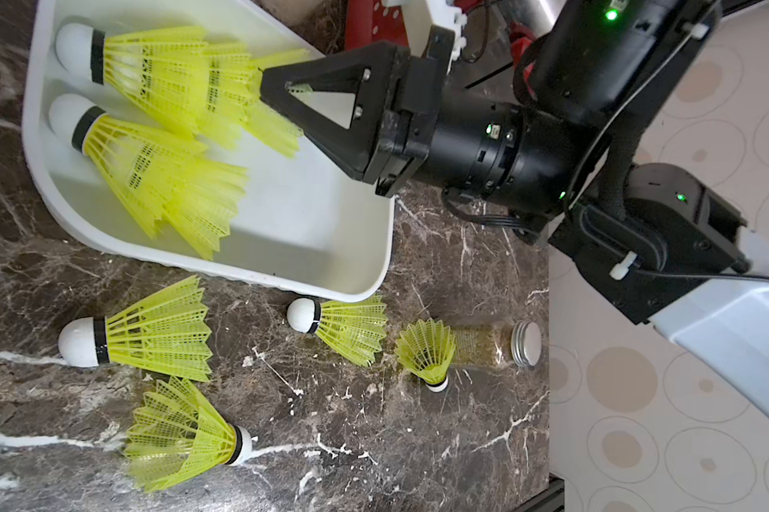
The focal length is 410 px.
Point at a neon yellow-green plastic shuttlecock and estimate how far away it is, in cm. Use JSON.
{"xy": [424, 348], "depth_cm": 43.4}
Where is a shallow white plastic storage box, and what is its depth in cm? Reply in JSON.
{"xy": [307, 242], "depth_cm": 35.9}
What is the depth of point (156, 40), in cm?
23.6
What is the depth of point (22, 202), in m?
0.226
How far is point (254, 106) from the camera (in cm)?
27.6
